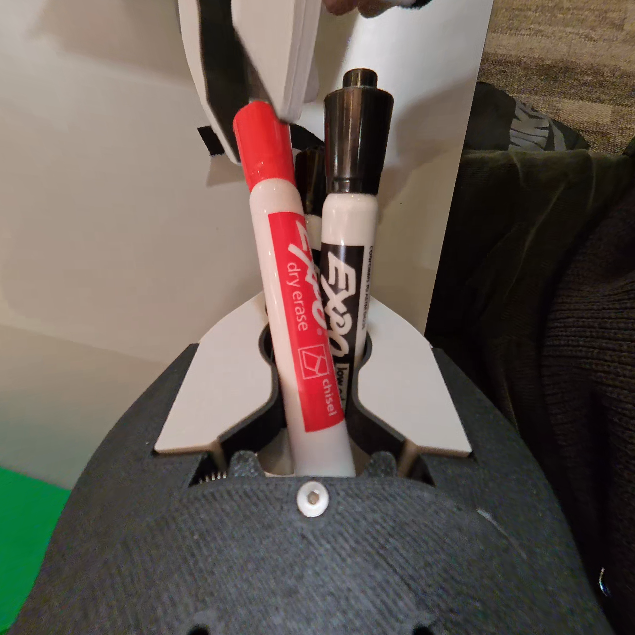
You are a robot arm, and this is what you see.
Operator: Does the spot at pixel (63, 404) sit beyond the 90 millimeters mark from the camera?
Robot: yep
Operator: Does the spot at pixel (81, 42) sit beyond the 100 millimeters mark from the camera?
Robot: yep
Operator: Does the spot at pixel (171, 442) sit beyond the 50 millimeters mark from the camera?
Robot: yep
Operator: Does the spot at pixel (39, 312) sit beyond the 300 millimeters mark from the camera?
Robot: nope
